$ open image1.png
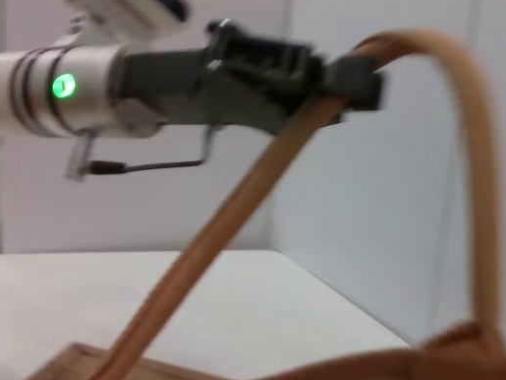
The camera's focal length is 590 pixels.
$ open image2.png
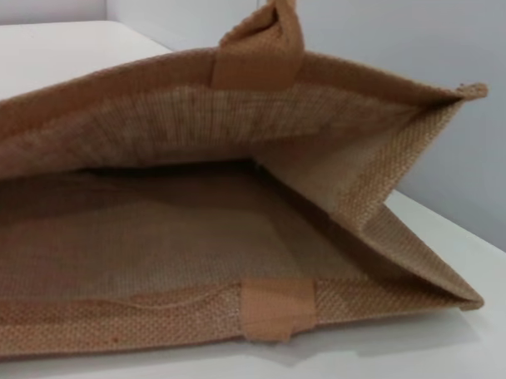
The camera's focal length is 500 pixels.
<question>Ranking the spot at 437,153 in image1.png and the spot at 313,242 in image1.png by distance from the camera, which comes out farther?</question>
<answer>The spot at 313,242 in image1.png.</answer>
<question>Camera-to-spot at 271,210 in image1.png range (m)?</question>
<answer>1.036 m.</answer>
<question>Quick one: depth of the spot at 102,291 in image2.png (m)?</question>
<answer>0.309 m.</answer>
